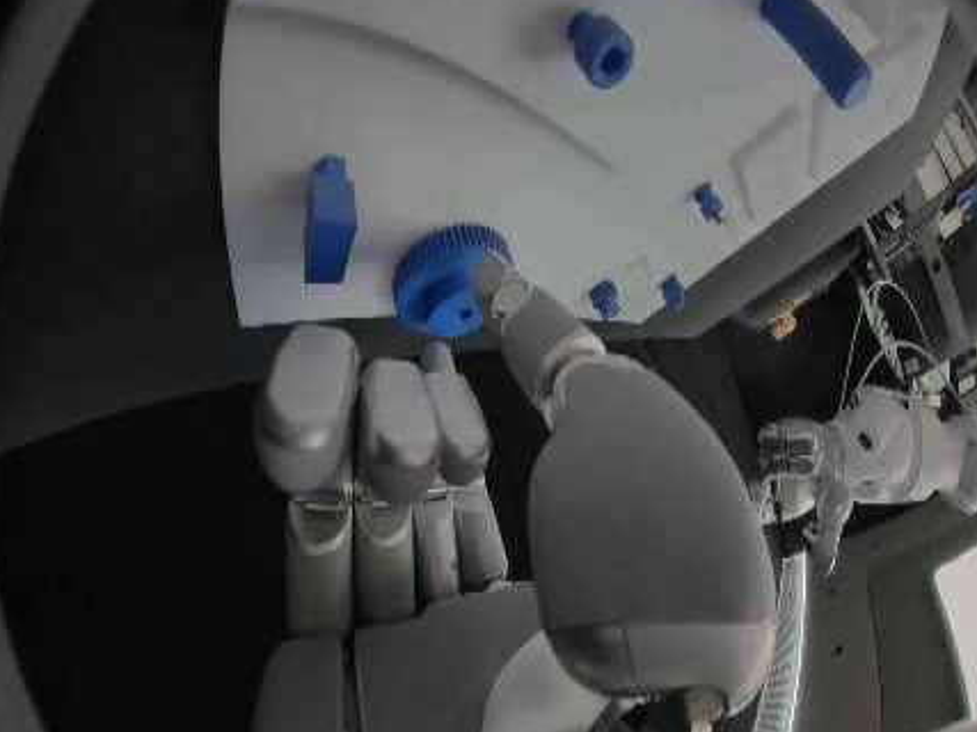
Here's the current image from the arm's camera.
The estimate for the length of the blue block @ (330, 220) is 31 millimetres.
